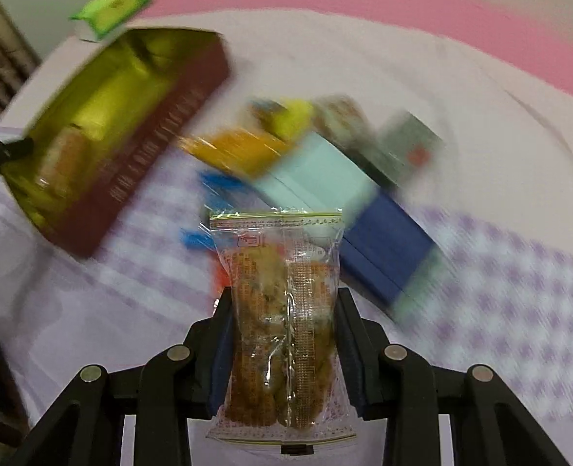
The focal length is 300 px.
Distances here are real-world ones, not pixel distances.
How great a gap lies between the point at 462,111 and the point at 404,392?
0.826 feet

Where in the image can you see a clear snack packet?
[280,322]

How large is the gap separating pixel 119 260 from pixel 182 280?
2.26 inches

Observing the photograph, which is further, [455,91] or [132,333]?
[455,91]

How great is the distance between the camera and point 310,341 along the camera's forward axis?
99 mm

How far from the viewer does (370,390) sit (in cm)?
6.8

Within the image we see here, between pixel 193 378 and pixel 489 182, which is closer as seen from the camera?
pixel 193 378

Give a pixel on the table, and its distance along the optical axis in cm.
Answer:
(531, 302), 15.5 cm

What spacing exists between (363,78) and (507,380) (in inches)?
10.71

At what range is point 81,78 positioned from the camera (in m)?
0.247

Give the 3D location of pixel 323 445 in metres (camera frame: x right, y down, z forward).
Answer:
(0.013, 0.076, 0.088)

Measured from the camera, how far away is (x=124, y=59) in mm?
292

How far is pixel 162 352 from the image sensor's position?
0.077 metres

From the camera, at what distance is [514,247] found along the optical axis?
17.1 centimetres

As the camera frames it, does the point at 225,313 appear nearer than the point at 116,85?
Yes

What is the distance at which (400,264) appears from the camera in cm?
14.5

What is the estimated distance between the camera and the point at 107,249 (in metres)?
0.204

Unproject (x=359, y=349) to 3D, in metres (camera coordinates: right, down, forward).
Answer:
(0.021, 0.034, 0.081)

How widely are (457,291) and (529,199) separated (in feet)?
0.356
